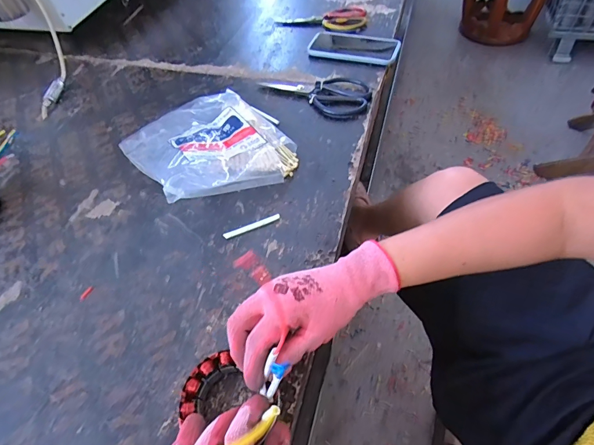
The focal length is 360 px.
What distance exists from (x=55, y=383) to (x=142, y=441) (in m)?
0.113

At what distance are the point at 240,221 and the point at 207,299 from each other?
4.38 inches

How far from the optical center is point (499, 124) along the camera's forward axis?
4.236ft

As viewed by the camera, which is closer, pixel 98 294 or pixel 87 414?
pixel 87 414

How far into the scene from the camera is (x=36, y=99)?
0.678 metres

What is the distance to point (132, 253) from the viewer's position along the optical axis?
46.0 centimetres

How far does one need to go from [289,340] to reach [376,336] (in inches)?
26.37

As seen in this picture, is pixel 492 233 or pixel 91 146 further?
pixel 91 146

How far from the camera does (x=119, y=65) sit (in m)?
0.724

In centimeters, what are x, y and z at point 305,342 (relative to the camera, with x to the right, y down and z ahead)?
(0.8, 10.4, 32.0)

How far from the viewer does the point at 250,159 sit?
518 millimetres

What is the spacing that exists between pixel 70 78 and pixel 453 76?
1.359 m

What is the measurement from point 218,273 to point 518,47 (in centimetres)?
174.0

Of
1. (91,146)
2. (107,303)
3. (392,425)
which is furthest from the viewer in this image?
(392,425)

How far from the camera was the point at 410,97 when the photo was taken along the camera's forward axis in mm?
1432

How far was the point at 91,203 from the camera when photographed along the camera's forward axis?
0.519 m

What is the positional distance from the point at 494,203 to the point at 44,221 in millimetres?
558

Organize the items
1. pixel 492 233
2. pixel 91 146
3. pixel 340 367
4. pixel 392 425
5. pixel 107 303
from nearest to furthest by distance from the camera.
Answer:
pixel 492 233 < pixel 107 303 < pixel 91 146 < pixel 392 425 < pixel 340 367

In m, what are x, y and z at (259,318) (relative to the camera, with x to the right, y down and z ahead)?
(-0.032, 0.082, 0.315)

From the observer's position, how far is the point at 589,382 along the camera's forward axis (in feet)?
1.177

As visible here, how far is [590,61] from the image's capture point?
1.352m

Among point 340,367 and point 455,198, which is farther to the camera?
point 340,367

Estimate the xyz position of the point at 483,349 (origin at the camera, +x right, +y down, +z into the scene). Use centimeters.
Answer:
(24.0, 16.2, 46.5)
